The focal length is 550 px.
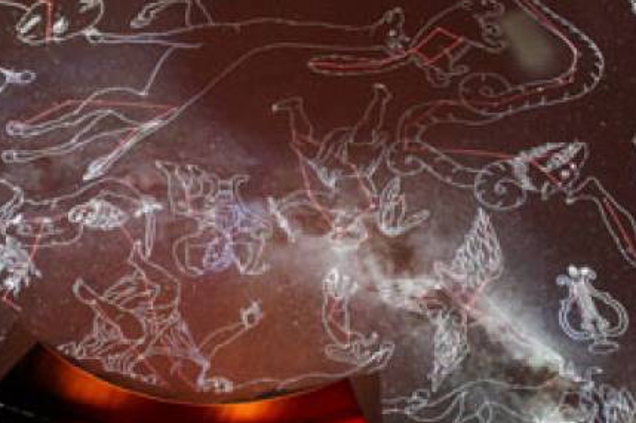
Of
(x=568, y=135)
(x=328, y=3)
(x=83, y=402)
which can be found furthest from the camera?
(x=83, y=402)

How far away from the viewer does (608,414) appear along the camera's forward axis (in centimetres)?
995

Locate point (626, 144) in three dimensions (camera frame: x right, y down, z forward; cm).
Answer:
(373, -80, 640)

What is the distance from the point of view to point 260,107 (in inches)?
273

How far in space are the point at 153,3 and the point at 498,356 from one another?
848 centimetres

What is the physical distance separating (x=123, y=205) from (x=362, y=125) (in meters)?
3.83

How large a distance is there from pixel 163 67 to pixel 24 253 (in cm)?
451

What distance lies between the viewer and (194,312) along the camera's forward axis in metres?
10.3

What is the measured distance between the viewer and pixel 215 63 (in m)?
6.08

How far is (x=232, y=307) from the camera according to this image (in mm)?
10339

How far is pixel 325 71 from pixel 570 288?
17.8 ft

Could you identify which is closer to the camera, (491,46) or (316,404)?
(491,46)

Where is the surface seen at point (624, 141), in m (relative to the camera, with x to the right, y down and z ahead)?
(3.69, -0.84, 6.37)

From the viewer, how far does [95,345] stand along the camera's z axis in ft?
35.5

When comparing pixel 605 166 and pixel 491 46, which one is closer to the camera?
pixel 491 46

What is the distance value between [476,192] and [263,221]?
3.38 meters

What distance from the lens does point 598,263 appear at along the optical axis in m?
8.08

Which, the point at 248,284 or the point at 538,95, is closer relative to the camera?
the point at 538,95

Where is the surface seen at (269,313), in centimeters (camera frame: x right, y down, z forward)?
(-88, 189, 1055)

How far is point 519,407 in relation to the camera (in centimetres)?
1086

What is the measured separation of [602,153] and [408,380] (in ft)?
20.9

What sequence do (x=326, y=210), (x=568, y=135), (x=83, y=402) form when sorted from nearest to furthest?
(x=568, y=135)
(x=326, y=210)
(x=83, y=402)

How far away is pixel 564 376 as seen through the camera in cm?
1000
